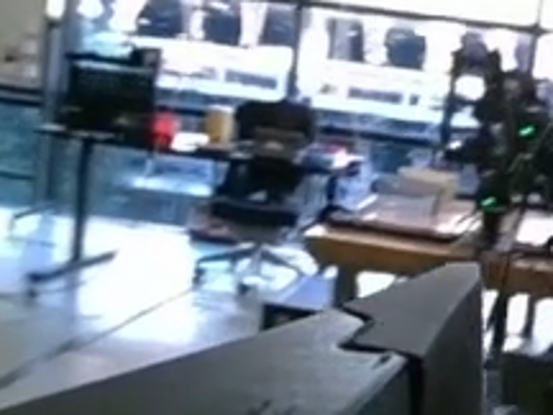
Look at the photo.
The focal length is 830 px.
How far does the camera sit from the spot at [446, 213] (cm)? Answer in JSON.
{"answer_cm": 223.5}
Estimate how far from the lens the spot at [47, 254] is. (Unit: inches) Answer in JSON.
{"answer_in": 181.7}
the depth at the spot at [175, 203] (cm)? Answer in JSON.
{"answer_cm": 465.6}
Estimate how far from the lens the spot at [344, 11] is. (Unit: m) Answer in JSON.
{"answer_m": 4.390}
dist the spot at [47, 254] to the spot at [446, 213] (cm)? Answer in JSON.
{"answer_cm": 286.7}
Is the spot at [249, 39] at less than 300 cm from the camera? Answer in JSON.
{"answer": false}
